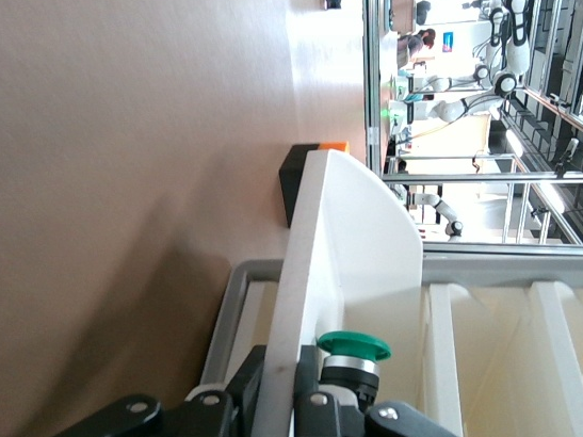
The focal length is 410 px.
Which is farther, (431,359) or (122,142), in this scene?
(431,359)

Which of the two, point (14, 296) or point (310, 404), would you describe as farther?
point (14, 296)

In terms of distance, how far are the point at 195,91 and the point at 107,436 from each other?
0.21 meters

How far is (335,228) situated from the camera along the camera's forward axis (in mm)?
269

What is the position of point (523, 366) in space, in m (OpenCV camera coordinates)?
(0.164, 0.105, 0.282)

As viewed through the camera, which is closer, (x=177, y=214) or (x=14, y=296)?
(x=14, y=296)

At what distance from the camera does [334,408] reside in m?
0.11

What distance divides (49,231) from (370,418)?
0.434ft

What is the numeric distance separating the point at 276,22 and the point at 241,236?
0.758 ft

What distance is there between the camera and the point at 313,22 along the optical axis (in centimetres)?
58.4

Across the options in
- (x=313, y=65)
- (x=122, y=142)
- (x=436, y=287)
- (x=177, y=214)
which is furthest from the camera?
(x=313, y=65)

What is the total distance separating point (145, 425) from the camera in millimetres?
106

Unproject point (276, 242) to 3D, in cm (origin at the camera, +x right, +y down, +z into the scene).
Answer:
(-1.5, 2.5, 43.0)

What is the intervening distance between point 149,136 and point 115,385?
124mm

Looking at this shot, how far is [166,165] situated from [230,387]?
0.14m

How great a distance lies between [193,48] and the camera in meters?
0.26

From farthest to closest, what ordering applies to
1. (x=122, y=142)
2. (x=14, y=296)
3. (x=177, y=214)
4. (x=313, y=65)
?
(x=313, y=65)
(x=177, y=214)
(x=122, y=142)
(x=14, y=296)

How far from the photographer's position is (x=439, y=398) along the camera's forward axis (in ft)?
0.77

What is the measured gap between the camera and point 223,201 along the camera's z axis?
0.31m

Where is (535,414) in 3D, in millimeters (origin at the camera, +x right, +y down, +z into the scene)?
(161, 129, 261)

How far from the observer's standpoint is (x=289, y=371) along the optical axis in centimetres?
14.1

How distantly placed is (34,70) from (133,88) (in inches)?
2.26

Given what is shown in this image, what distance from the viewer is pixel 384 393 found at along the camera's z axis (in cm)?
28.6
